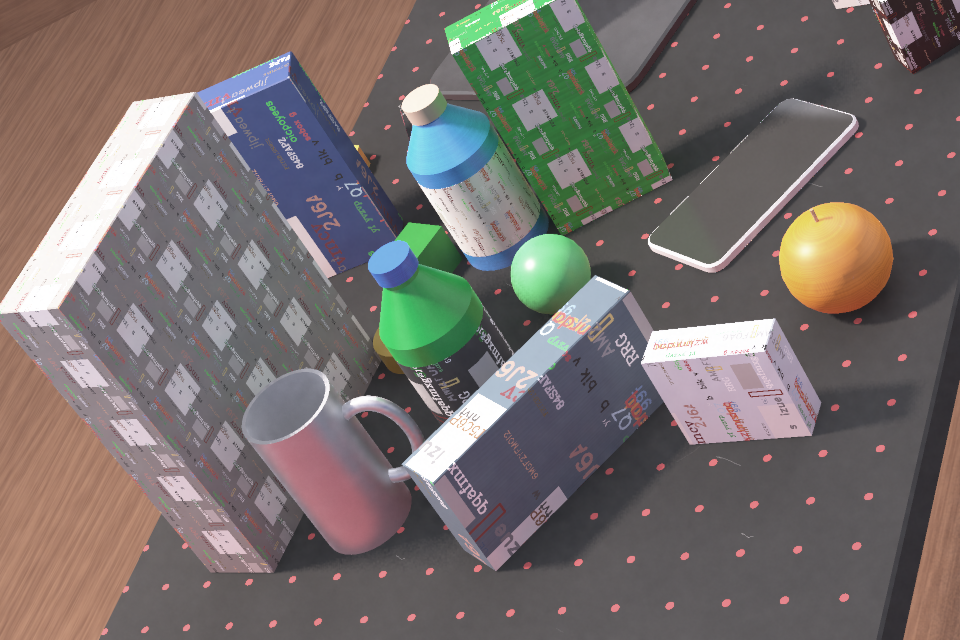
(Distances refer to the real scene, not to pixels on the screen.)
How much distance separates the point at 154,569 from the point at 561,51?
468 millimetres

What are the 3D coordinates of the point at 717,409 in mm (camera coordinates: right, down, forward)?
(148, 56, 1381)

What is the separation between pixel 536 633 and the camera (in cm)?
136.1

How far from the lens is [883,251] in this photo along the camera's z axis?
1403mm

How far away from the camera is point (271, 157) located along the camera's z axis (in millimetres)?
1672

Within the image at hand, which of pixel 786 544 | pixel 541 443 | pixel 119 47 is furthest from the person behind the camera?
pixel 119 47

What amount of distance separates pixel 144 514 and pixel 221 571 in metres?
1.536

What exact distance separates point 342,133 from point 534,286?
24.0cm

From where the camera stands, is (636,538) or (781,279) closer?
(636,538)

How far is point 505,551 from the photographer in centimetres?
141.7

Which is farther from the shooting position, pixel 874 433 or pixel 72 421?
pixel 72 421

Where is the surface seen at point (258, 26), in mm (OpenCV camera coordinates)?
(-393, -520, 3930)

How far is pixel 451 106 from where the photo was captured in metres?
1.601

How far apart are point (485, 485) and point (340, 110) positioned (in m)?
2.251

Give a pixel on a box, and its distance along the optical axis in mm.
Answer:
(558, 107), 1576 mm

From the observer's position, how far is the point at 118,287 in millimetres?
1412

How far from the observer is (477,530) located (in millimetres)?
1398

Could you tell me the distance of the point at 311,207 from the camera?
5.585 feet
